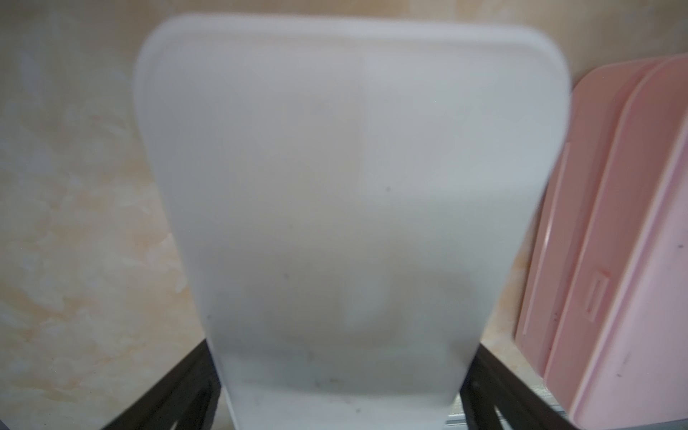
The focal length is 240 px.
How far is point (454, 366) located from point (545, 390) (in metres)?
0.251

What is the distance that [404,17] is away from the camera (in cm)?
11.7

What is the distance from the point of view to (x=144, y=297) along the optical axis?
17.6 centimetres

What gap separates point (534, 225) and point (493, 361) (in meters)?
0.122

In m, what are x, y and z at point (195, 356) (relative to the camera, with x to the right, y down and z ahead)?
(-0.047, 0.044, 0.078)

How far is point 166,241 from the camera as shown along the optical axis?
0.521 ft

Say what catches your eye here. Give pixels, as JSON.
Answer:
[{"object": "top white pencil case", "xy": [349, 186]}]

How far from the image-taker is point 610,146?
108 mm

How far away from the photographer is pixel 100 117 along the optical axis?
5.10 inches

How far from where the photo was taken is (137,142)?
135 mm

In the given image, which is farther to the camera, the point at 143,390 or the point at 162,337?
the point at 143,390

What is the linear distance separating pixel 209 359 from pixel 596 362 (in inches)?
7.54

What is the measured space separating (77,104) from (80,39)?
3.0 cm

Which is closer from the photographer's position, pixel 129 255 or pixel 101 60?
pixel 101 60

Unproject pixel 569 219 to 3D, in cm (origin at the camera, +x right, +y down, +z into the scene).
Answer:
(12.6, 0.5, 13.3)

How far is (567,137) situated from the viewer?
13.0 cm

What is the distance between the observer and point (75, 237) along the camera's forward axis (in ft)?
0.512

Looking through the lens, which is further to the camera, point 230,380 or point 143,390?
point 143,390
